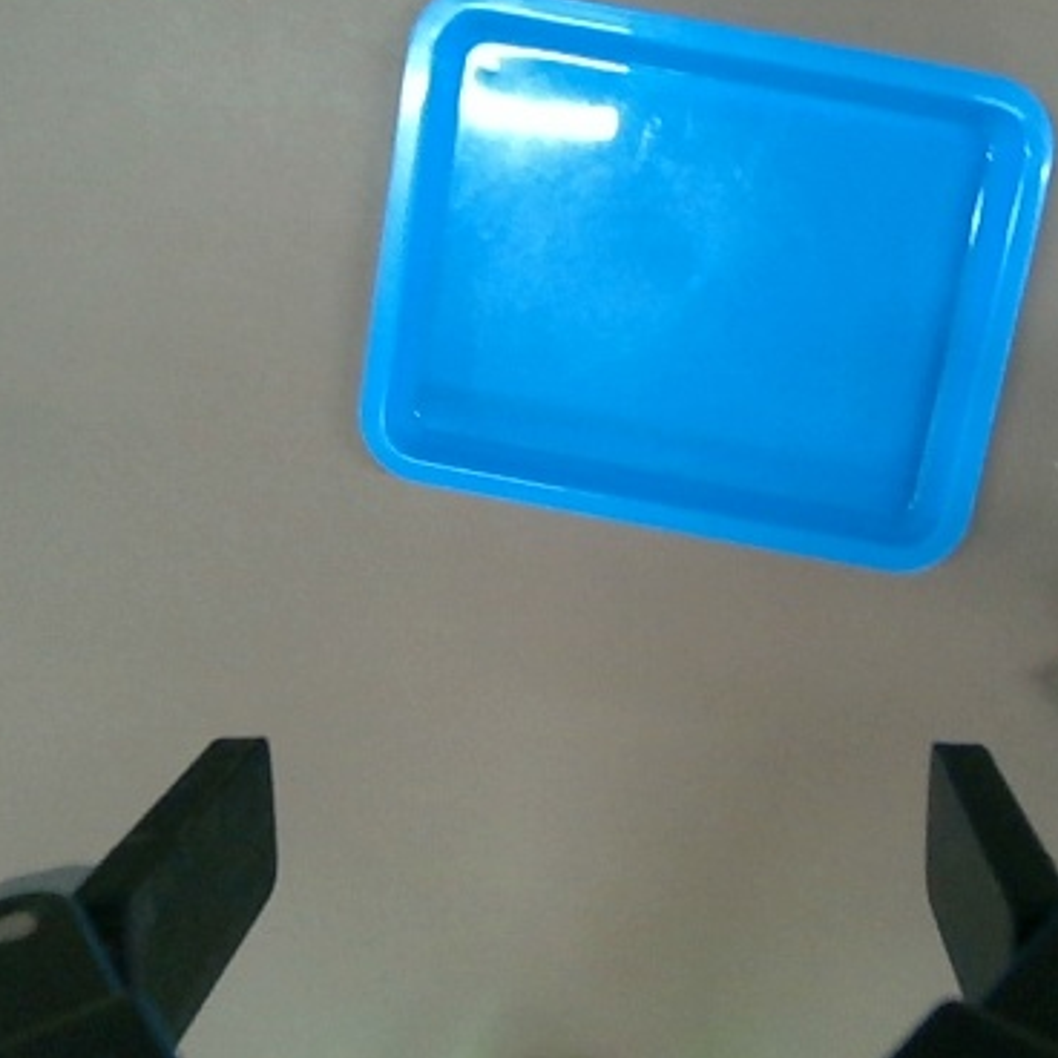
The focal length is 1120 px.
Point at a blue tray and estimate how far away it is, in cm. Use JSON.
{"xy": [702, 268], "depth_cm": 60.9}
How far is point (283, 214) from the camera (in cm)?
61.2
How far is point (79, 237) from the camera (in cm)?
61.7
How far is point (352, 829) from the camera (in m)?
0.671
